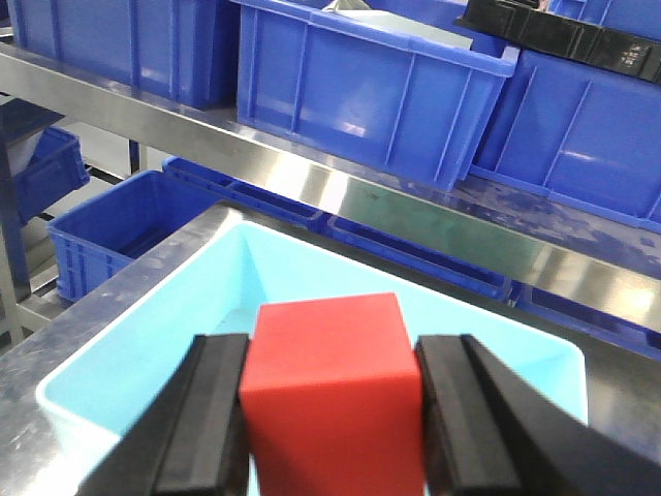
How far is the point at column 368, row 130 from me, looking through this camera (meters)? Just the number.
0.648
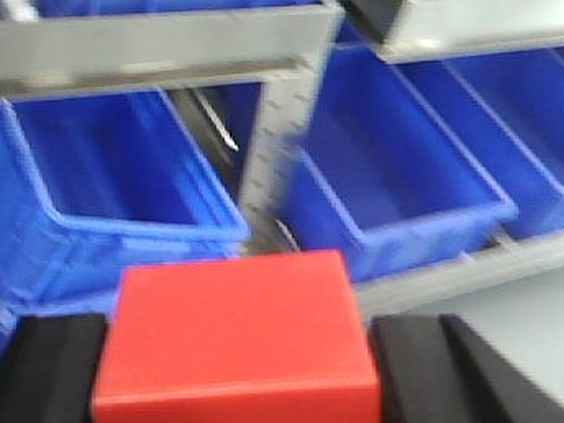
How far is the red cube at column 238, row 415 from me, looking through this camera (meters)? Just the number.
0.093
